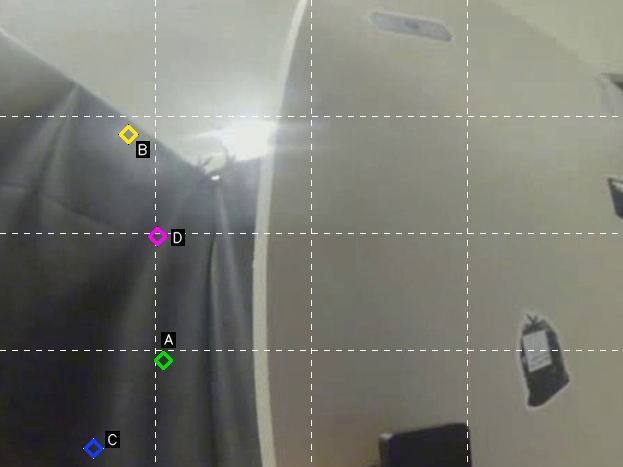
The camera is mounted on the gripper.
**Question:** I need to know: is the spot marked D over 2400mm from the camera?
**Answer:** No

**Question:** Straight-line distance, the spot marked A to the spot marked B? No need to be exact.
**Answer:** 619mm

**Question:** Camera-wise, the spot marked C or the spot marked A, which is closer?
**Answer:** The spot marked C

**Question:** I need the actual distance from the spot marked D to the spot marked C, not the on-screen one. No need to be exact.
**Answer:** 564mm

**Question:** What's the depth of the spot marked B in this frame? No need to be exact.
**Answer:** 1028mm

